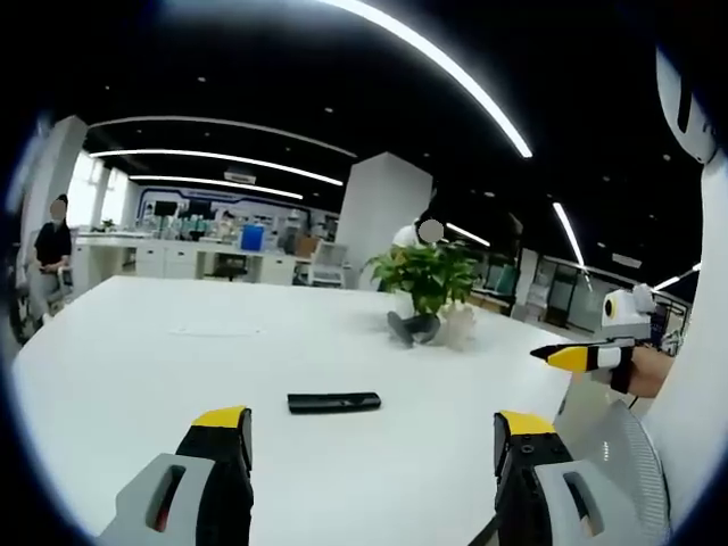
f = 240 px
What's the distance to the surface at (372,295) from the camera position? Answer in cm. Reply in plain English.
The range from the camera to the surface at (372,295) is 129.8 cm.

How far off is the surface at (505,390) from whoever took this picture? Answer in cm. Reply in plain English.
The camera sees the surface at (505,390) at a depth of 47.3 cm.

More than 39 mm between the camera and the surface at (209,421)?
Yes.

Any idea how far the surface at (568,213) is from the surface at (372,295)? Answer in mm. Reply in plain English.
Taking depth into account, the surface at (568,213) and the surface at (372,295) are 3511 mm apart.

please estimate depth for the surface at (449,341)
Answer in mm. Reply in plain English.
The surface at (449,341) sits 732 mm from the camera.

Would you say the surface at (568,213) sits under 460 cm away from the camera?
Yes.

